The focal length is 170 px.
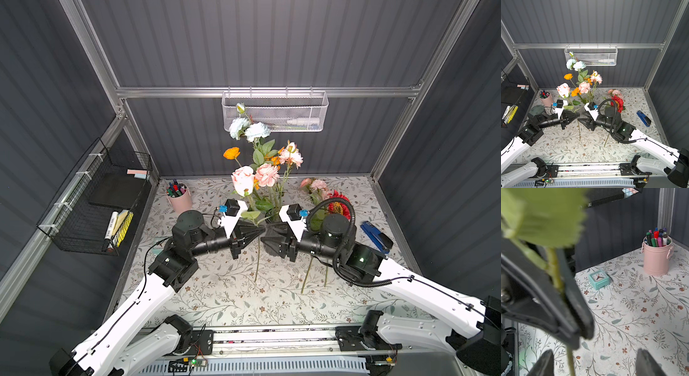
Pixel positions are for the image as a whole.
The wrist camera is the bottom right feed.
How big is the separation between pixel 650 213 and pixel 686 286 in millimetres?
378

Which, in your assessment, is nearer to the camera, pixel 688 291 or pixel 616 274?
pixel 688 291

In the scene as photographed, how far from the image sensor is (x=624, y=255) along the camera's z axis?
2.482 ft

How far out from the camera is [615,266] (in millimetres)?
714

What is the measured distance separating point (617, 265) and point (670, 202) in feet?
1.212

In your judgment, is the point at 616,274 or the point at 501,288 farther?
the point at 616,274

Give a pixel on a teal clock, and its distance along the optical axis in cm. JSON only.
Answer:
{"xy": [599, 278], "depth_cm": 63.5}

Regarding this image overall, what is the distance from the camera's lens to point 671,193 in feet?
2.333

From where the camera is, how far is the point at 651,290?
0.582 metres

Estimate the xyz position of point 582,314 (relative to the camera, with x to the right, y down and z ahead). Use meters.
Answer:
(-0.006, 0.014, 0.087)

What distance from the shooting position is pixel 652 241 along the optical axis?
0.566 metres

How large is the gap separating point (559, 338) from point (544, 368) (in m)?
0.014

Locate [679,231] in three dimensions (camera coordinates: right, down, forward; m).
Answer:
(0.396, -0.223, 0.765)

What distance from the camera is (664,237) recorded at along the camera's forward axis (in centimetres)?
56.1

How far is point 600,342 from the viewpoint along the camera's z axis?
477 millimetres

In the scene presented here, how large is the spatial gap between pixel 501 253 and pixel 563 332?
53mm

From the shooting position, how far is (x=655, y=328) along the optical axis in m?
0.481

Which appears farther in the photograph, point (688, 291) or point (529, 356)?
point (688, 291)
